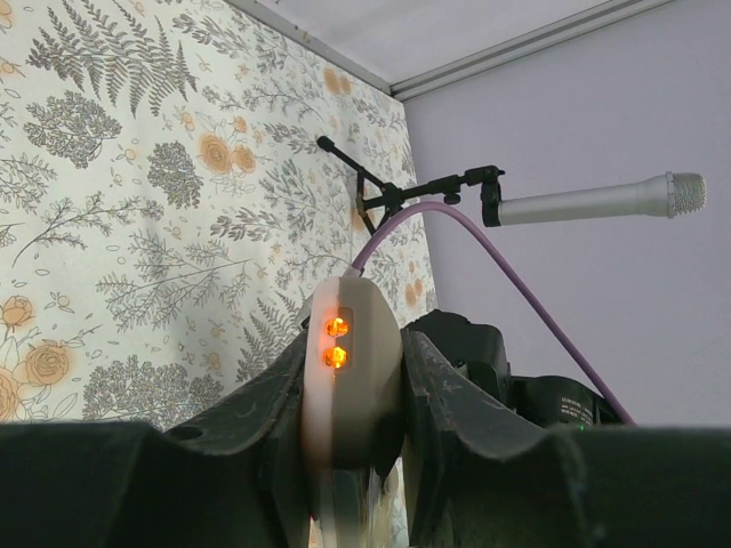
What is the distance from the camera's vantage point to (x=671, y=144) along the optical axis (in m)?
0.75

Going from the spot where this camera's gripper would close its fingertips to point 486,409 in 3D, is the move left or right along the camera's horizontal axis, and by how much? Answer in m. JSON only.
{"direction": "right", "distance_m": 0.021}

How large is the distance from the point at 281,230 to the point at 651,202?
40.4 centimetres

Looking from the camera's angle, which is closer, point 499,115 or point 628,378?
point 628,378

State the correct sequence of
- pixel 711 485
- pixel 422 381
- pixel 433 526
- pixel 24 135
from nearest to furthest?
pixel 711 485 < pixel 433 526 < pixel 422 381 < pixel 24 135

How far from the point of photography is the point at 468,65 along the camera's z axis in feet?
2.86

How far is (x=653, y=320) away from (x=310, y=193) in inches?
22.68

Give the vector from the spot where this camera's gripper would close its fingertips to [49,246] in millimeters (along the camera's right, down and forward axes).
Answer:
(-218, -40, 191)

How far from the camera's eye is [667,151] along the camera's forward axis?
748mm

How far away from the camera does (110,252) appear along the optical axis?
14.83 inches

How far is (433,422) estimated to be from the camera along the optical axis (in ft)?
0.25

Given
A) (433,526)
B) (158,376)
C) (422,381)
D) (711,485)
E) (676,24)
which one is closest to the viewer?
(711,485)

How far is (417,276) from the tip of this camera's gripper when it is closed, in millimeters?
714

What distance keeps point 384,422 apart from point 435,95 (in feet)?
2.98

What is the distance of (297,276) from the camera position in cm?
57.0

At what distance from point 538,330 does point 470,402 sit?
0.82 meters

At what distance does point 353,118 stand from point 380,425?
2.311 ft

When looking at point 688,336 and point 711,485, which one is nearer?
point 711,485

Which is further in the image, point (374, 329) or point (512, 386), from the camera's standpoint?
point (512, 386)

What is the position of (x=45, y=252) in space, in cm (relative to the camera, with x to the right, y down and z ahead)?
(-21.9, -1.4, 33.7)

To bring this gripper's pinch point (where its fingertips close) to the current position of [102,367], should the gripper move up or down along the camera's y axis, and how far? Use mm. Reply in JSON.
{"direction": "down", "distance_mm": 47}

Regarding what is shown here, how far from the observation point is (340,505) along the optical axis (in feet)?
0.34

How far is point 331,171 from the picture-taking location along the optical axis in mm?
675

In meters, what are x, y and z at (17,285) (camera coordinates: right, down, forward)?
(-0.225, 0.008, 0.319)

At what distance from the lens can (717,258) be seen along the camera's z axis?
0.72 m

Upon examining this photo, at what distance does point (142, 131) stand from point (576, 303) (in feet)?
2.30

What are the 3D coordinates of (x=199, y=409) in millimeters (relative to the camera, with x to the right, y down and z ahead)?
(-143, 117, 423)
